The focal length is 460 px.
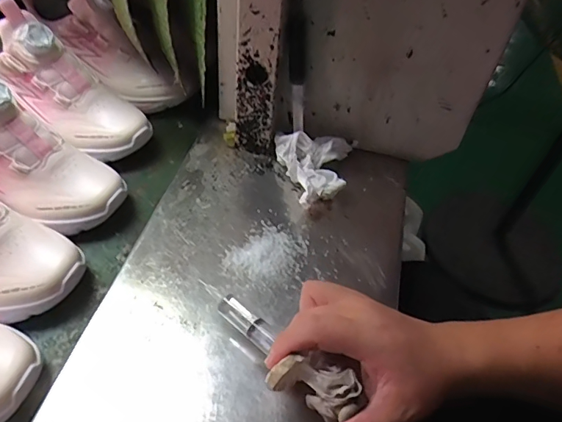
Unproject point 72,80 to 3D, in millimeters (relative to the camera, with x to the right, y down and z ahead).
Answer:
(-221, -138, 485)

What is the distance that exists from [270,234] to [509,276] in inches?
60.70

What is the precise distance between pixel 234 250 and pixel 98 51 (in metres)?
0.318

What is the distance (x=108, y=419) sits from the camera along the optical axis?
0.313 meters

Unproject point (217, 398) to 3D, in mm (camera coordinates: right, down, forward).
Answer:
(-45, 133, 326)

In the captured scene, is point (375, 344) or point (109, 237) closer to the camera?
point (375, 344)

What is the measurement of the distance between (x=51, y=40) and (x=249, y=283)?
0.326 metres

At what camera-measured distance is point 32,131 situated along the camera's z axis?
0.424 m

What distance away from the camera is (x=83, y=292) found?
0.410 meters

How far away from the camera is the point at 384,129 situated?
1.633ft

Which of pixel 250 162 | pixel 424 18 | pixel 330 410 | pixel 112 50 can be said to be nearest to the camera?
pixel 330 410

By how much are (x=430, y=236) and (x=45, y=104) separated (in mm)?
1306

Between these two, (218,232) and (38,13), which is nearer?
(218,232)

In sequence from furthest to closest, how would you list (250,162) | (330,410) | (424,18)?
(250,162) > (424,18) > (330,410)

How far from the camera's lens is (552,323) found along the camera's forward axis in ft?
1.125

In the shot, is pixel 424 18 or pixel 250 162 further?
pixel 250 162

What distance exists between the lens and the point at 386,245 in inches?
16.93

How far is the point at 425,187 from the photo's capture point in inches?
51.63

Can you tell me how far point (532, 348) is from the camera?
0.324 meters

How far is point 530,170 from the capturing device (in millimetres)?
1208

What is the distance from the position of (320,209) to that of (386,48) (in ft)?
0.541

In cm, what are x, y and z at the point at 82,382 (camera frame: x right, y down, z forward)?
(-14.3, 12.3, 33.0)

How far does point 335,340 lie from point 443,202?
119.5 centimetres
